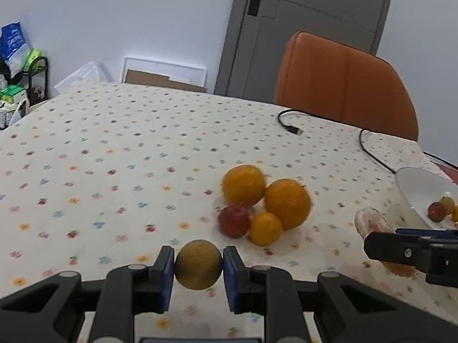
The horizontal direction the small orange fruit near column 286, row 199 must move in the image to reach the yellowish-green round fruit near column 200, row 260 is left.
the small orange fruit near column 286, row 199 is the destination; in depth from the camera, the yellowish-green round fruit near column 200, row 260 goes farther
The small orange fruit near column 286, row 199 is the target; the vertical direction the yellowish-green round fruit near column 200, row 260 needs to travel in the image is up.
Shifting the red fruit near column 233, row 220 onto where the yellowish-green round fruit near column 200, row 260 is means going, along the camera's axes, 24 millimeters left, 7 millimeters down and 86 millimeters back.
